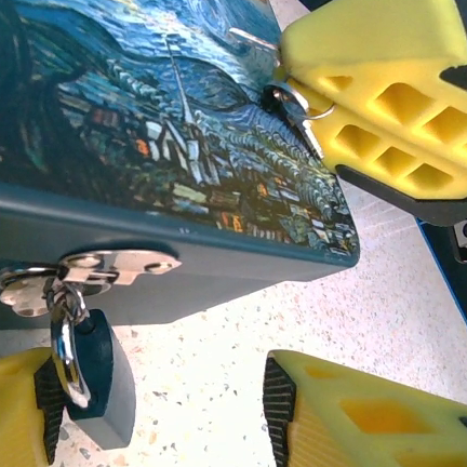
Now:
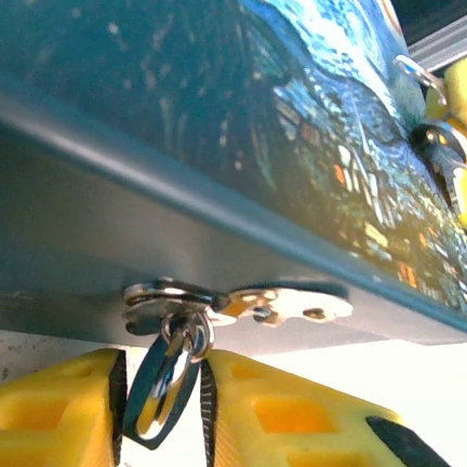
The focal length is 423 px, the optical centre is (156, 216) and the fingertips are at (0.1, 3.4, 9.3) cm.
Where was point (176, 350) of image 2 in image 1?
[58, 320]
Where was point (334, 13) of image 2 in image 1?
out of view
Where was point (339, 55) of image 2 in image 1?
[164, 38]
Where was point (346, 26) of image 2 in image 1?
[180, 8]
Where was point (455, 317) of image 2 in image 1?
[300, 251]
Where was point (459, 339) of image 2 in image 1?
[326, 271]
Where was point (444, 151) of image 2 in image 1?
[289, 107]
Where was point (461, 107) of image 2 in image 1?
[291, 66]
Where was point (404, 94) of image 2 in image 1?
[262, 60]
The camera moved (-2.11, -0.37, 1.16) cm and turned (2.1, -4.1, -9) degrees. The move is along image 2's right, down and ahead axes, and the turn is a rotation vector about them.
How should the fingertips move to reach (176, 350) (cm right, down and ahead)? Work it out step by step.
In image 1: (58, 320)
Lens distortion: small
Without the rotation = (58, 320) rotated by (-2.1, 4.1, 9) degrees = (72, 321)
Parallax in x = 72 - 176 = -104 px
Pixels from centre = 72 - 156 = -84 px
Depth = (focal length * move right - pixels from centre * move ahead) / parallax = (423 * (-2.11) - (-84) * 1.16) / (-104) = (-892.53 - (-97.44)) / (-104) = -795.09 / (-104) = 7.6 cm
Right of the camera = (x - centre x) * depth / focal length = (176 - 156) * 7.6 / 423 = 0.4 cm
Down from the camera = (y - centre y) * depth / focal length = (350 - 216) * 7.6 / 423 = 2.4 cm
Offset = (right, down, depth) - fingertips = (0.4, 2.4, 7.6) - (0.1, 3.4, 9.3) = (0.3, -1.0, -1.7) cm
Between the fingers? maybe
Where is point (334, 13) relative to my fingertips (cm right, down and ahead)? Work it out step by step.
In image 1: out of view, so can't triangulate
Estimated depth ≈ 8.1 cm
Right of the camera = (x - centre x) * depth / focal length = (334 - 156) * 8.1 / 423 = 3.4 cm
Down from the camera = (y - centre y) * depth / focal length = (13 - 216) * 8.1 / 423 = -3.9 cm
Offset = (right, down, depth) - fingertips = (3.4, -3.9, 8.1) - (0.1, 3.4, 9.3) = (3.3, -7.3, -1.2) cm
Between the fingers? no
